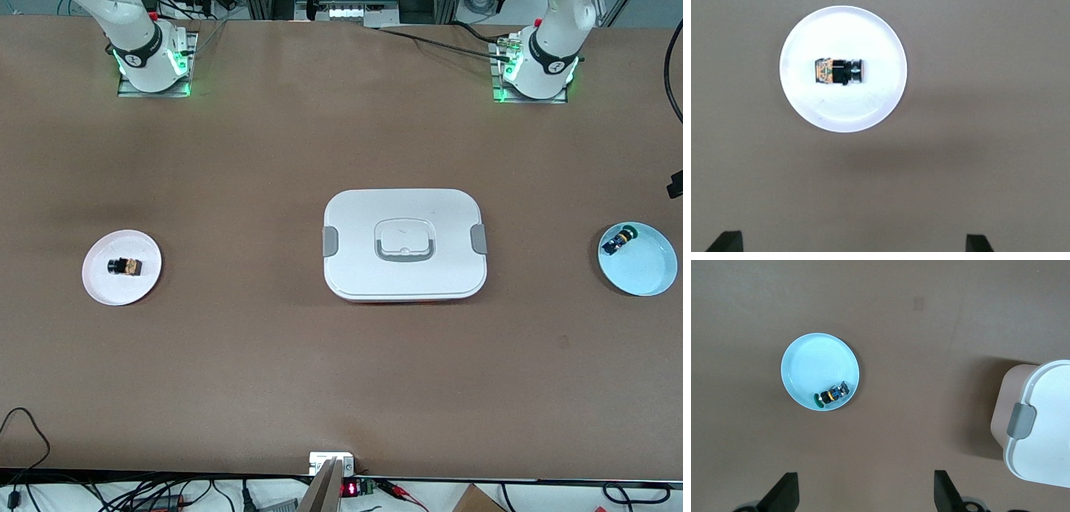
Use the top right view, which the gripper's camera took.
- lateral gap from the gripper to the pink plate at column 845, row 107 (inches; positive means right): -1.7
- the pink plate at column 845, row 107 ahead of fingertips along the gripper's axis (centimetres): 42.2
